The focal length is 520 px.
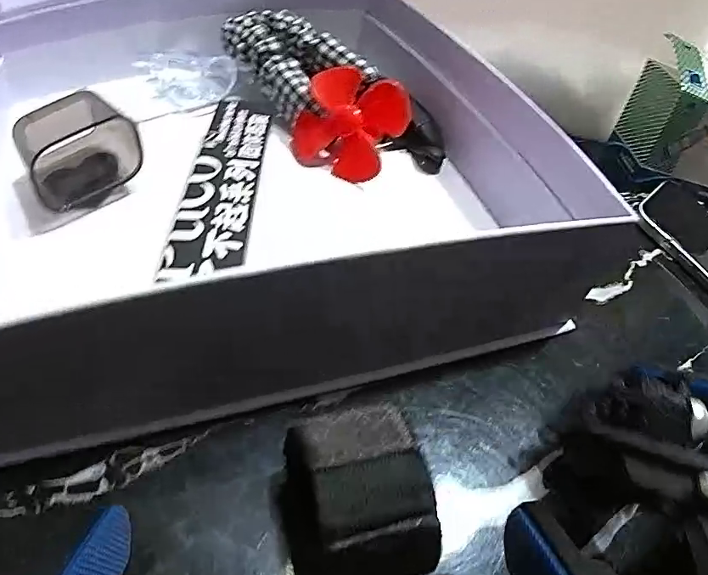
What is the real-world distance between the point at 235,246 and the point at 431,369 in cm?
7.6

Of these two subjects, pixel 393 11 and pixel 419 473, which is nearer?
pixel 419 473

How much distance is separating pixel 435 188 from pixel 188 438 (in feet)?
0.50

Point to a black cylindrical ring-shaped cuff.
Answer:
(362, 498)

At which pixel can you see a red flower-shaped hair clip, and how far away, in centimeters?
(353,125), 21.6 centimeters

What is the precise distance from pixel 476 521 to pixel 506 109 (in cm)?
16.1

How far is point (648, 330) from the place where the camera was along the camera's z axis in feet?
0.67

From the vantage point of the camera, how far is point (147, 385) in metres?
0.12

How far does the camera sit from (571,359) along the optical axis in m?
0.18

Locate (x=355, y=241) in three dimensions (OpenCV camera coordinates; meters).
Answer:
(0.001, -0.018, 0.201)

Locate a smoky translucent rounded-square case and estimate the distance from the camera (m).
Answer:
(77, 159), 0.171 m

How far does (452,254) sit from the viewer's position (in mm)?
128

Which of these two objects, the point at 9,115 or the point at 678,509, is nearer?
the point at 678,509

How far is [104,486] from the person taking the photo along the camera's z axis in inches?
4.97

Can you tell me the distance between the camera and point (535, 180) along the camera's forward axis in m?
0.20

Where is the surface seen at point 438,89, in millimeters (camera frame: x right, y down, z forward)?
(43, -100, 246)

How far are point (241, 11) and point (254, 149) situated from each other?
126 mm

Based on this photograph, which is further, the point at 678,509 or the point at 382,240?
the point at 382,240

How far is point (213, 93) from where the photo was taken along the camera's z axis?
256 mm

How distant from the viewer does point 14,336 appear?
0.303 ft
